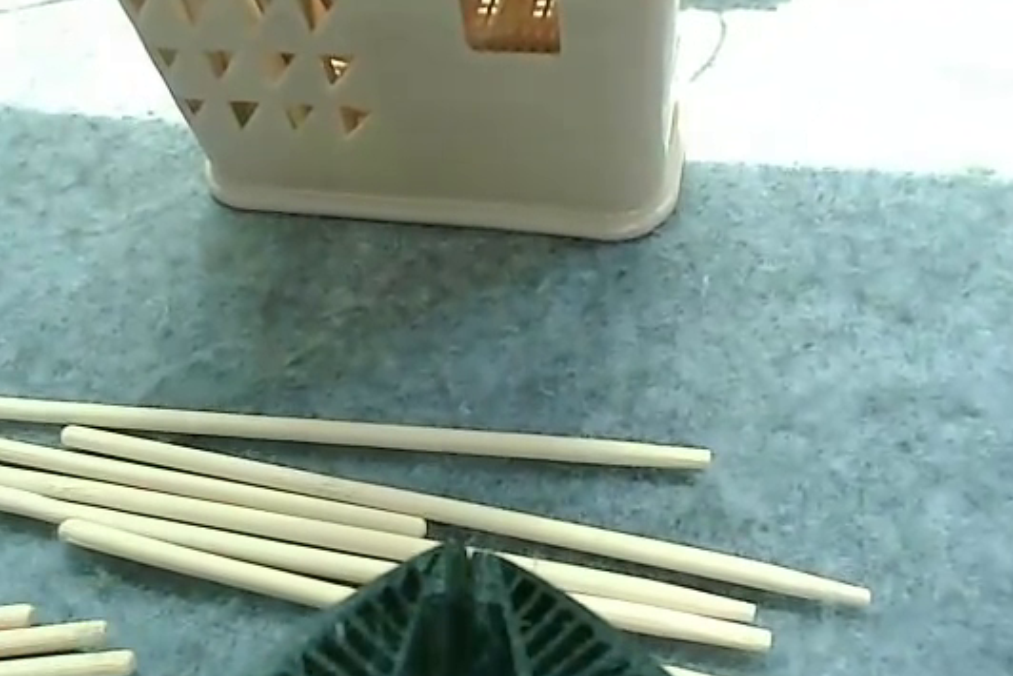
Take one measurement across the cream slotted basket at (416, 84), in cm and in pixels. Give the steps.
Actual size ≈ 13.2 cm
Opposite edges: (172, 93), (673, 93)
Apparent size = 673 - 172 = 501 px
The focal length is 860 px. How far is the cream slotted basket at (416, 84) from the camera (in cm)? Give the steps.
Distance from the camera = focal length * actual size / apparent size = 860 * 13.2 / 501 = 22.7 cm
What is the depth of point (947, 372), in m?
0.21
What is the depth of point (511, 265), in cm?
23.7
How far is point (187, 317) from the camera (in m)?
0.24
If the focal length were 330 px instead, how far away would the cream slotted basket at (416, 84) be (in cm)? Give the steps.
Distance from the camera = focal length * actual size / apparent size = 330 * 13.2 / 501 = 8.7 cm
